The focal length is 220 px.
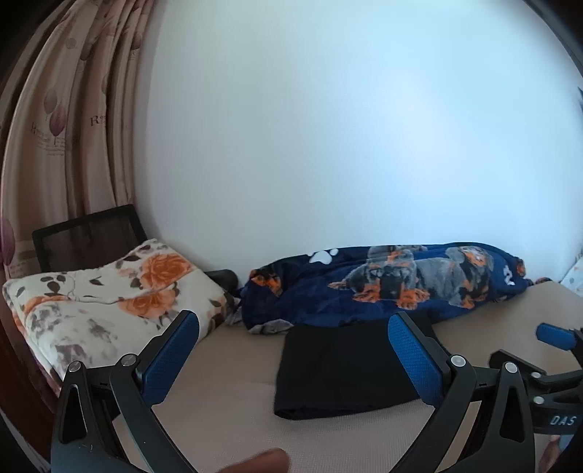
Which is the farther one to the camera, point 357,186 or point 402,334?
point 357,186

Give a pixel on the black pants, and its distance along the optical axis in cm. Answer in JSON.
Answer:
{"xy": [342, 368], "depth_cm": 33.2}

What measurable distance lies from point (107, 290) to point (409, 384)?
2.101 feet

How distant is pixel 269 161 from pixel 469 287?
0.625 metres

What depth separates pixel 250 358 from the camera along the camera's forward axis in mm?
425

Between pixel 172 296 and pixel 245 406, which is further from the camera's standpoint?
pixel 172 296

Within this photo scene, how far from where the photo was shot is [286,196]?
0.622 metres

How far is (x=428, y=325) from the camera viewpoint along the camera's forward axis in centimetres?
35.3

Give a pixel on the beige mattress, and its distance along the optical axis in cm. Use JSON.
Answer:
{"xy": [226, 392], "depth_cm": 32.6}

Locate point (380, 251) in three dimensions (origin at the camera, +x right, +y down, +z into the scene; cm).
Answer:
(23.8, 1.3, 57.1)

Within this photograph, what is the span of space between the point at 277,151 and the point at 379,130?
29.5cm

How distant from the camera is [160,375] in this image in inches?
2.69

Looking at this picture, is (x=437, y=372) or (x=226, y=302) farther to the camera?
(x=226, y=302)

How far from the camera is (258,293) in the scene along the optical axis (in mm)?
539

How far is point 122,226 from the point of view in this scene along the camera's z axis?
639 mm

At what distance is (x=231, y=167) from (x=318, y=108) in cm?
31.2

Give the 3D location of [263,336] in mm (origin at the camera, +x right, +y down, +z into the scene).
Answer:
(-67, 215, 507)

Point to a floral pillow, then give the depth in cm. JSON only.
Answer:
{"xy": [106, 302], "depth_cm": 35.0}

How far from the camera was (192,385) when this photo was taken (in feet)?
1.112

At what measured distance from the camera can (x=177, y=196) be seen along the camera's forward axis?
2.314 feet
